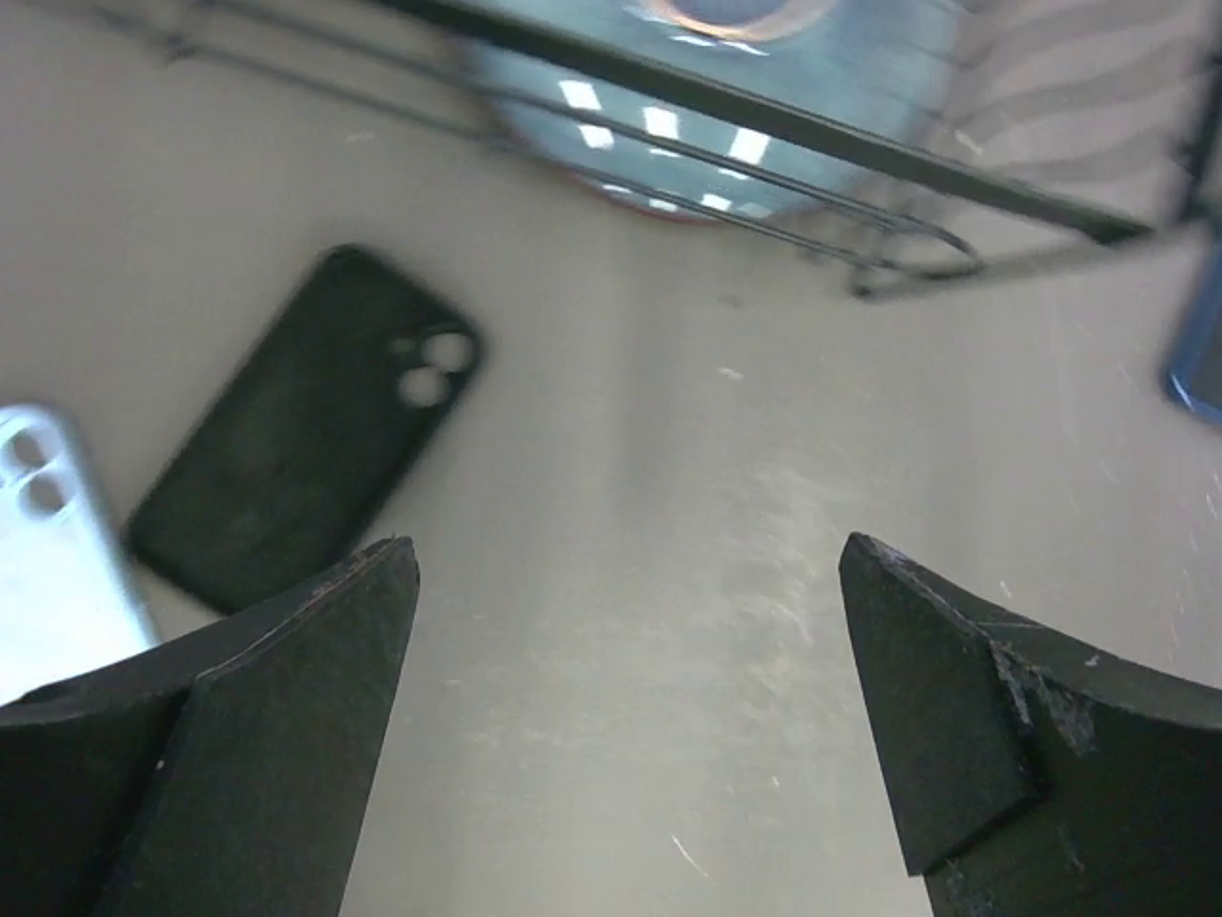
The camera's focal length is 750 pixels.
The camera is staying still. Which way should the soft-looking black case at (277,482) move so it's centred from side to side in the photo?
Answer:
right
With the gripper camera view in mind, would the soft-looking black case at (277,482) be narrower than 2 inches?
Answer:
no
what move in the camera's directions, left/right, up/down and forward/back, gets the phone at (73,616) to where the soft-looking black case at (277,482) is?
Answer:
right by 2.8 inches, up by 2.0 inches and forward by 0.6 inches
